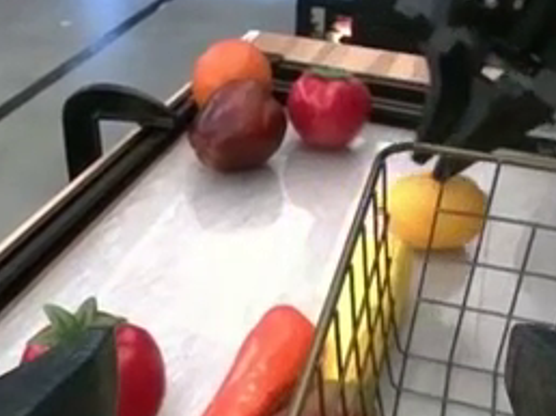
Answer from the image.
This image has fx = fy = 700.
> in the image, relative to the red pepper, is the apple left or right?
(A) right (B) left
A
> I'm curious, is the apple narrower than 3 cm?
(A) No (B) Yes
A
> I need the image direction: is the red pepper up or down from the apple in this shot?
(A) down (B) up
A
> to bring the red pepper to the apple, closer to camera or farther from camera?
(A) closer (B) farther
B
